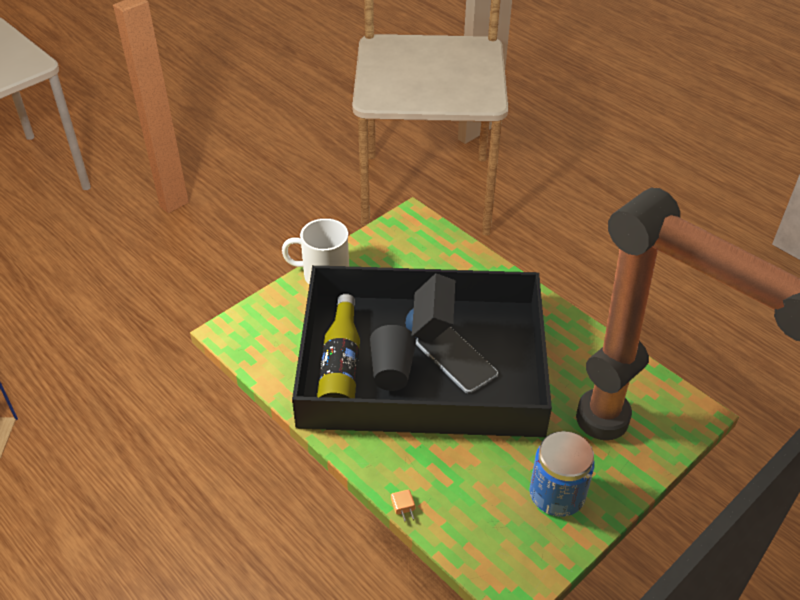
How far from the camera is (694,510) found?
88.81 inches

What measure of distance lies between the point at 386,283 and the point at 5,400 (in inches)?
52.49

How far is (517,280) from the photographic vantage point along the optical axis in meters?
1.650

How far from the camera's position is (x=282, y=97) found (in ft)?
11.375

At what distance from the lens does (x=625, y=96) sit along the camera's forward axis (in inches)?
137.23

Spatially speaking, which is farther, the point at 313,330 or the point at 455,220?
the point at 455,220

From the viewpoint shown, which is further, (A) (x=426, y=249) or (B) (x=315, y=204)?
(B) (x=315, y=204)

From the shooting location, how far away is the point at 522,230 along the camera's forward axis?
116.50 inches

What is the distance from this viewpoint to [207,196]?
10.059 ft

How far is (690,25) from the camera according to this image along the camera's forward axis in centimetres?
384.9

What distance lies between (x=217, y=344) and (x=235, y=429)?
0.841 metres

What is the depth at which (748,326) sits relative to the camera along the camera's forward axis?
8.784 ft

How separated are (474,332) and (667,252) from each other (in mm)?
496

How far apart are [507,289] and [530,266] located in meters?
1.198

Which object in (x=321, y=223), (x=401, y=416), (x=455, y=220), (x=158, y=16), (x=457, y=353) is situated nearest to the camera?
(x=401, y=416)

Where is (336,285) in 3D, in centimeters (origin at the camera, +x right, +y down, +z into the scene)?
(-11.4, -2.6, 167.7)

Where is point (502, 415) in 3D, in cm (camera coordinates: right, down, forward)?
(15.9, 17.9, 145.1)
